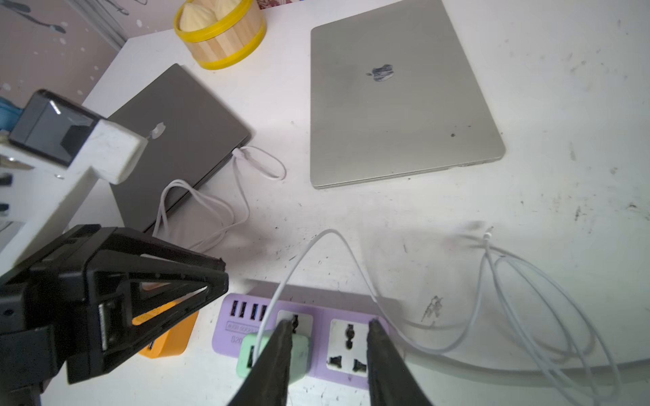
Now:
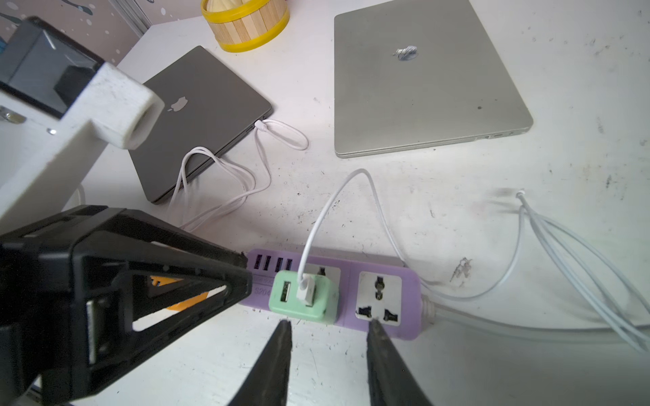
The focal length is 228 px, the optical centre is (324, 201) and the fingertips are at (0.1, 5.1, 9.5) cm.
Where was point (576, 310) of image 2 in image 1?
[539, 351]
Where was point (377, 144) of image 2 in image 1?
[353, 174]
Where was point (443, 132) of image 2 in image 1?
[418, 162]
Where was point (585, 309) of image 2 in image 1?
[547, 350]
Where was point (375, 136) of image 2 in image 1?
[350, 167]
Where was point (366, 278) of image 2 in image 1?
[337, 326]
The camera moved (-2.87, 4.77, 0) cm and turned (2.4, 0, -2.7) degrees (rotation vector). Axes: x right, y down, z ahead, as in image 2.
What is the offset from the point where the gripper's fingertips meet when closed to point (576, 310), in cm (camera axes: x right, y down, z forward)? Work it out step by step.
Match in image 1: (539, 351)
Lens distortion: small
With the camera's turn undone = (539, 351) rotated by (-2.4, 0, 2.7) degrees = (538, 375)
Disparity in y = 375 - 310 = 65 px
Pixels from centre = 375 - 201 = 174 px
Depth = (focal length · move down - pixels from centre · move ahead) / disparity = (228 · 4.77 - 174 · 0) / 65 = (1087.56 - 0) / 65 = 1087.56 / 65 = 16.7 cm
Right of the camera ≈ 18.6 cm
Down from the camera ≈ 7.5 cm
Offset = (right, down, depth) - fingertips = (18.6, 7.5, 16.7) - (0.1, 5.1, 9.5) = (18.5, 2.4, 7.2) cm
Is that point where the fingertips would close? no
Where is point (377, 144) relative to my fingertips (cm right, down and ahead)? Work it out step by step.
Match in image 1: (353, 174)
Lens distortion: small
With the camera's turn undone = (353, 174) rotated by (-2.4, 0, 2.7) degrees = (354, 185)
Disparity in y = 185 - 144 = 41 px
Pixels from centre = 185 - 201 = -16 px
Depth = (focal length · move down - pixels from centre · move ahead) / disparity = (228 · 4.77 - (-16) · 0) / 41 = (1087.56 - 0) / 41 = 1087.56 / 41 = 26.5 cm
Right of the camera ≈ 6.2 cm
Down from the camera ≈ -6.2 cm
Offset = (right, down, depth) - fingertips = (6.2, -6.2, 26.5) - (0.1, 5.1, 9.5) = (6.1, -11.3, 17.0) cm
Is that point where the fingertips would close? no
